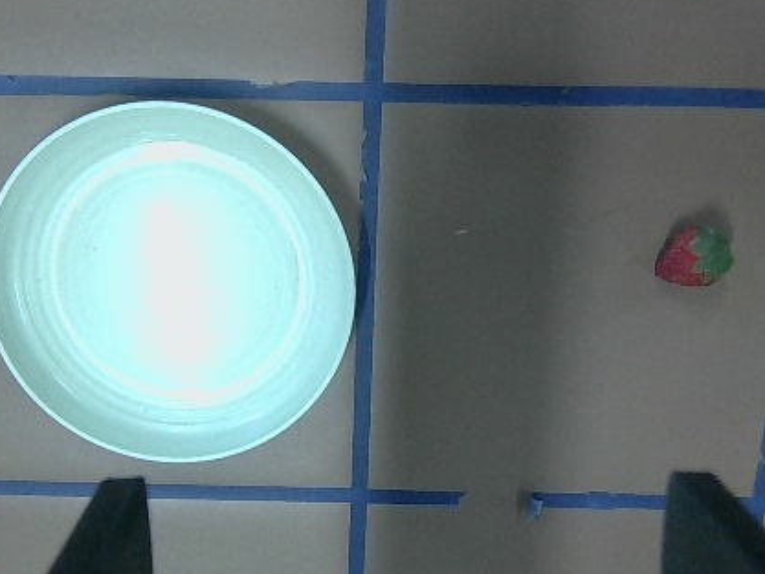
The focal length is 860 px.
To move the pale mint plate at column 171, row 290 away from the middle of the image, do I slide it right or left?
Left
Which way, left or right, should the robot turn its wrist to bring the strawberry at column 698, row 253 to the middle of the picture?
Right
